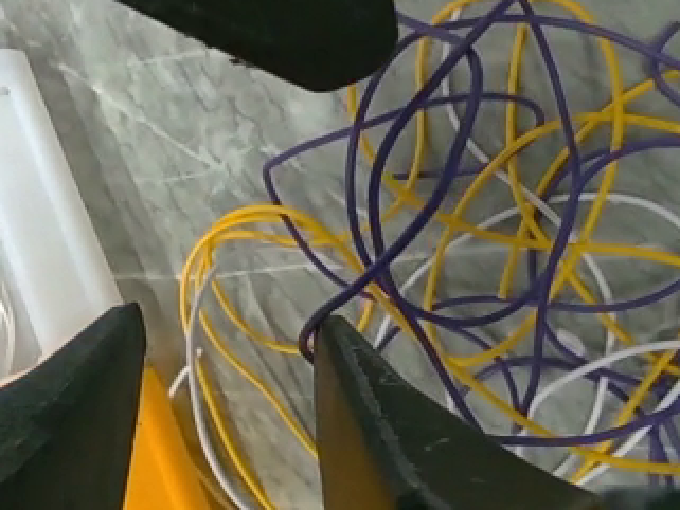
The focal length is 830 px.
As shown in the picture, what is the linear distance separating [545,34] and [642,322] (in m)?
0.076

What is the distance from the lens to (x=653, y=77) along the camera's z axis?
8.04 inches

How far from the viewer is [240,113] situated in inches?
10.44

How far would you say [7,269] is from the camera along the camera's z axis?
1.051 feet

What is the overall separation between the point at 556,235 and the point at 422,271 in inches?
1.51

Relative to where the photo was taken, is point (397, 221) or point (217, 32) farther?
point (397, 221)

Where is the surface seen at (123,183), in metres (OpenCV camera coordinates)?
(-0.078, -0.026, 0.292)

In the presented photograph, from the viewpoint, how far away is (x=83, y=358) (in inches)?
4.51

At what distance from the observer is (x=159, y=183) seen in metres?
0.284

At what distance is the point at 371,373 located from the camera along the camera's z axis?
11.3 cm

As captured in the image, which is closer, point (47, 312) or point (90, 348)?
point (90, 348)

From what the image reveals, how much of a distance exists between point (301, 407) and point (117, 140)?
11.6cm

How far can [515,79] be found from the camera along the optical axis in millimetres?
221

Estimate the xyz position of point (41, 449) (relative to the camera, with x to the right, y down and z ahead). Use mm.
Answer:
(-31, 20, 83)

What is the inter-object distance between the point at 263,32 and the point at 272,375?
0.602 ft

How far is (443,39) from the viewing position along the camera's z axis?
0.228 meters

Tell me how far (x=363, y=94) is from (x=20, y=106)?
12.0 cm

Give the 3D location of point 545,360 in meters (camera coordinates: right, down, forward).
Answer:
(0.053, 0.027, 0.222)

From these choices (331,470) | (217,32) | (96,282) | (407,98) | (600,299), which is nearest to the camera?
(217,32)

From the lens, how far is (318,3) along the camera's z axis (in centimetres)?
9.4

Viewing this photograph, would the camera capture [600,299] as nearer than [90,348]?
No

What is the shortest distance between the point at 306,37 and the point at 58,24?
241 millimetres

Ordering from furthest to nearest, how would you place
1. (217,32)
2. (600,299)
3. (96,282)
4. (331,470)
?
(96,282)
(600,299)
(331,470)
(217,32)
